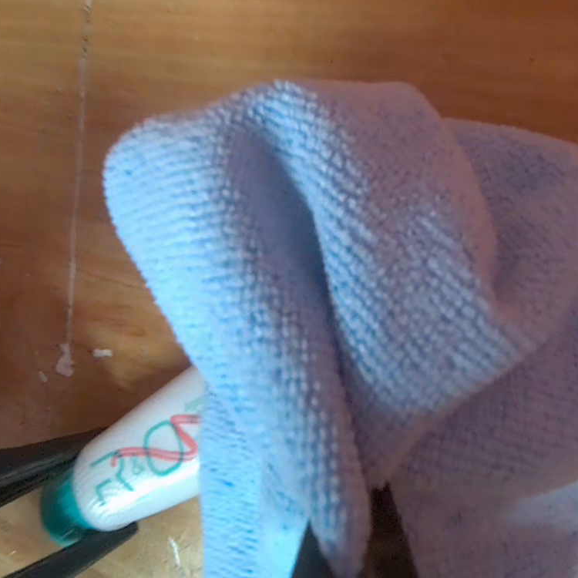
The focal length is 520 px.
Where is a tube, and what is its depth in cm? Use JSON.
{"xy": [136, 472], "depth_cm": 16.8}
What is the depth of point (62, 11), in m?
0.232
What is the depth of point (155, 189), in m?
0.081
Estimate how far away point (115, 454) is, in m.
0.172
